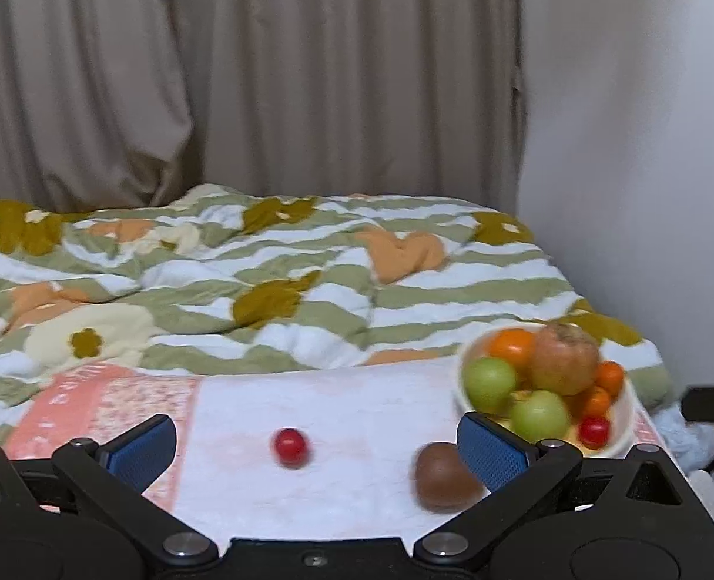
Identify whichever of the kiwi at (447, 476) and point (40, 323) lies farther from the camera. Answer in JSON. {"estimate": "point (40, 323)"}
Which lies at the greater depth: the bowl at (623, 426) or point (167, 255)? Answer in JSON. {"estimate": "point (167, 255)"}
Measure the straight-line distance from the kiwi at (447, 476) to the bowl at (623, 426). Use centimetres. Answer in JSON. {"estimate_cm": 19.7}
